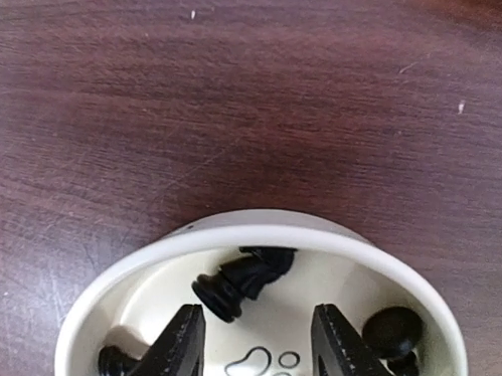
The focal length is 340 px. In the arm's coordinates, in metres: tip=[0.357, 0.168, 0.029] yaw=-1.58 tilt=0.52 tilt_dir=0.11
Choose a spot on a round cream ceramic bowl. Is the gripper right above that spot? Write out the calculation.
Round cream ceramic bowl: pixel (128, 306)
Spot straight below the gripper: (260, 306)
Gap right in the image: about -0.046 m
Gap up in the image: about -0.001 m
Image right, in the arm's axes = (cos(yaw), sin(yaw)) = (cos(-1.58), sin(-1.58)) = (-0.009, -1.000)
Image up, in the arm's axes = (-sin(yaw), cos(yaw)) = (1.000, -0.009)
Move = gap right * image right + gap up * image up = -0.046 * (-0.009, -1.000) + (-0.001) * (1.000, -0.009) = (-0.001, 0.046) m
Target = tip + move = (0.357, 0.168) + (-0.001, 0.046) = (0.356, 0.214) m
Distance to move = sqrt((-0.001)^2 + 0.046^2) = 0.046 m
Lined up (within 0.02 m)? 0.046 >= 0.02, so no
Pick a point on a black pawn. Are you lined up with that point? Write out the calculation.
Black pawn: pixel (241, 277)
Spot straight below the gripper: (260, 306)
Gap right in the image: about -0.006 m
Gap up in the image: about 0.012 m
Image right, in the arm's axes = (cos(yaw), sin(yaw)) = (cos(-1.58), sin(-1.58)) = (-0.009, -1.000)
Image up, in the arm's axes = (-sin(yaw), cos(yaw)) = (1.000, -0.009)
Move = gap right * image right + gap up * image up = -0.006 * (-0.009, -1.000) + 0.012 * (1.000, -0.009) = (0.012, 0.006) m
Target = tip + move = (0.357, 0.168) + (0.012, 0.006) = (0.369, 0.174) m
Distance to move = sqrt(0.012^2 + 0.006^2) = 0.013 m
Lined up (within 0.02 m)? 0.013 < 0.02, so yes
